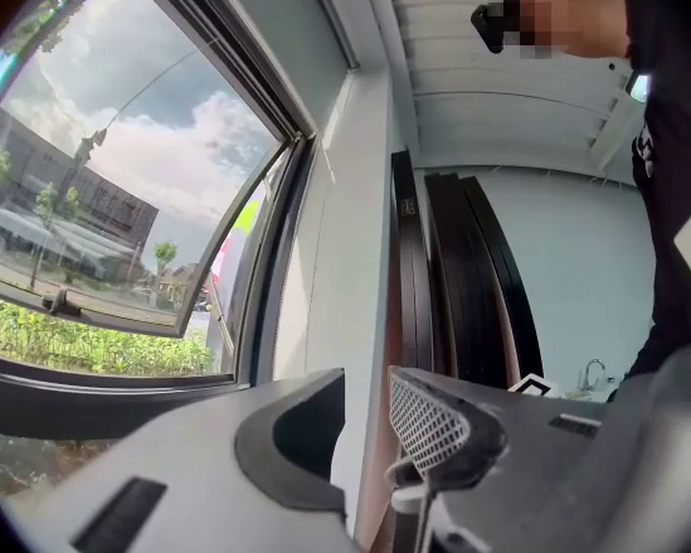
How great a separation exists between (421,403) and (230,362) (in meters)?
0.49

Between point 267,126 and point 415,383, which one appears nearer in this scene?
point 415,383

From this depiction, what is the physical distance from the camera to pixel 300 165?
1.835 feet

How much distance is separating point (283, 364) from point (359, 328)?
0.20m

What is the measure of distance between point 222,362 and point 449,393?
560 millimetres

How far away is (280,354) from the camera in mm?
424

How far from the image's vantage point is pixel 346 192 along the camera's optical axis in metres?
0.49

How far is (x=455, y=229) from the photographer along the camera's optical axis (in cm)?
51.6

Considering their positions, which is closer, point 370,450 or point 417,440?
point 417,440

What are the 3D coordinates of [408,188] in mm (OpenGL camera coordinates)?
(177, 254, -497)

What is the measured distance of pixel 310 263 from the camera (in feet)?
1.52

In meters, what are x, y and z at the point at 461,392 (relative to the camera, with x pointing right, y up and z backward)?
(0.046, -0.048, -0.062)

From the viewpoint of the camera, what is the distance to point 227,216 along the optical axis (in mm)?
566

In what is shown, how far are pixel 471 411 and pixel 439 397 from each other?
0.02 metres

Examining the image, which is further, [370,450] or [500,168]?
[500,168]

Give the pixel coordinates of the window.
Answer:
[108,212]

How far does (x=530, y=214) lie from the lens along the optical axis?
1.10 meters

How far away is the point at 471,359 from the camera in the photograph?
40.3 centimetres
